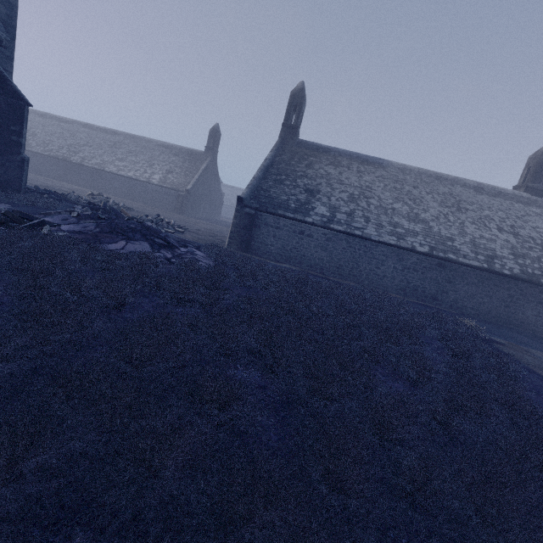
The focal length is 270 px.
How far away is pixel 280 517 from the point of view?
6.73 ft

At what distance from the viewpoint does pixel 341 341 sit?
5.87 m

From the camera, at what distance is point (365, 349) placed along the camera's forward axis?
5996 mm

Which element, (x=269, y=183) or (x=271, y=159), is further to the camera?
(x=271, y=159)

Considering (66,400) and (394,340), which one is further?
(394,340)

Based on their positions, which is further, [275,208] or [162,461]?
[275,208]

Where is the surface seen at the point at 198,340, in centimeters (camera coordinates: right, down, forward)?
(-118, 113, 443)

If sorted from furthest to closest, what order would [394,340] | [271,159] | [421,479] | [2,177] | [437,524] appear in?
[271,159] → [2,177] → [394,340] → [421,479] → [437,524]

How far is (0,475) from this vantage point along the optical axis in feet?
6.27

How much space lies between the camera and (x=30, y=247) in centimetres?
641

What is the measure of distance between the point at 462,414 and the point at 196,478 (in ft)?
14.4

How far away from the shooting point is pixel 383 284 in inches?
650

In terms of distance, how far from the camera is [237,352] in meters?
4.59

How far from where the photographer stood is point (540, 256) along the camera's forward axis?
16375 mm

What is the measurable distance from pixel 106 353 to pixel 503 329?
60.2 feet

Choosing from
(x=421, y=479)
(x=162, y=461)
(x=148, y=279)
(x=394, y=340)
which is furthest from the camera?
(x=148, y=279)

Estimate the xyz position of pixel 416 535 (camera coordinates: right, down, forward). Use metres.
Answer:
(1.36, 2.49, 2.56)

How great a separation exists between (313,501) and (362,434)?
1.27 metres

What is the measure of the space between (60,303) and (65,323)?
0.62 metres

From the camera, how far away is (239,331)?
15.9ft

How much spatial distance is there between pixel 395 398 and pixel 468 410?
115 cm

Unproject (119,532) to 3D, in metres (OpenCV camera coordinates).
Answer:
(-1.05, 1.79, 1.87)

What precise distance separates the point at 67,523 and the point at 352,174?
69.2ft
